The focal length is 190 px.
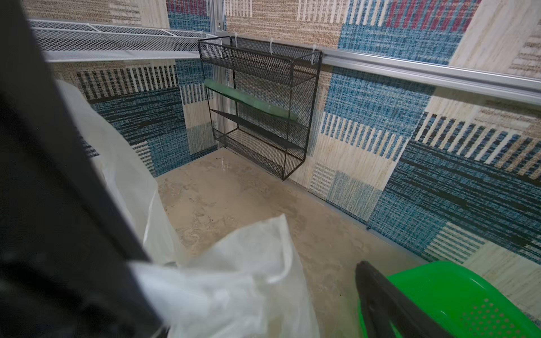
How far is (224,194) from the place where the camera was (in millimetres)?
604

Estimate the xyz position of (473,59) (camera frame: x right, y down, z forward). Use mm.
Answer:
(353, -172, 324)

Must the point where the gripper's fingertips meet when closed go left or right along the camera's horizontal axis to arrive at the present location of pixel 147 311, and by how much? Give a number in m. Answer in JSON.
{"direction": "left", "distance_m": 0.047}

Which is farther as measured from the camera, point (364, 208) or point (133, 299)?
point (364, 208)

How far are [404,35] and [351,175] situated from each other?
1.056 ft

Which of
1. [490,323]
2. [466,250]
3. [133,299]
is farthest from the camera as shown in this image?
[466,250]

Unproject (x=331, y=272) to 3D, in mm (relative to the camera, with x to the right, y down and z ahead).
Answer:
(148, 225, 435)

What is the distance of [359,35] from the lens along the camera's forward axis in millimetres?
413

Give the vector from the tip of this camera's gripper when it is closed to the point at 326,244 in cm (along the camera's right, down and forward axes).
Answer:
(15.3, 13.5, 39.7)

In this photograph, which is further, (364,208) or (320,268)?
(364,208)

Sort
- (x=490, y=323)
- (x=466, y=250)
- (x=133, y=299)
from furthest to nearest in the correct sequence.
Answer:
(x=466, y=250), (x=490, y=323), (x=133, y=299)

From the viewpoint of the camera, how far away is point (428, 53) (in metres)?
0.356

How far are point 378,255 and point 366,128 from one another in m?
0.302

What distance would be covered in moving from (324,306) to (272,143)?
0.468 m

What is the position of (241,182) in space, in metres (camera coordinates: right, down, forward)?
(-0.091, 0.048, 0.657)

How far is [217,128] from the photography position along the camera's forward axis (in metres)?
0.829

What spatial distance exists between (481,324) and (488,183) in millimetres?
240

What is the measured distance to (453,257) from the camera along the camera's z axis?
1.526 feet

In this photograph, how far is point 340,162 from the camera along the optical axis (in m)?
0.561

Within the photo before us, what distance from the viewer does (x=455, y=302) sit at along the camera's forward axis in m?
0.366

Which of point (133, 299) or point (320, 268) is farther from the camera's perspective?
point (320, 268)

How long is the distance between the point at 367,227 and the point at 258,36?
2.004 feet

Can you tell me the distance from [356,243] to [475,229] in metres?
0.246

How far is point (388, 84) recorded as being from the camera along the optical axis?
416 millimetres

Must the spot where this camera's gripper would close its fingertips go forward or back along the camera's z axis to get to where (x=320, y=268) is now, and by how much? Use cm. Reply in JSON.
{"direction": "forward", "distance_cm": 34.6}

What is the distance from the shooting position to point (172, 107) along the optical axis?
2.143 ft

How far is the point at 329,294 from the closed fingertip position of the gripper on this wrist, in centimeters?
38.4
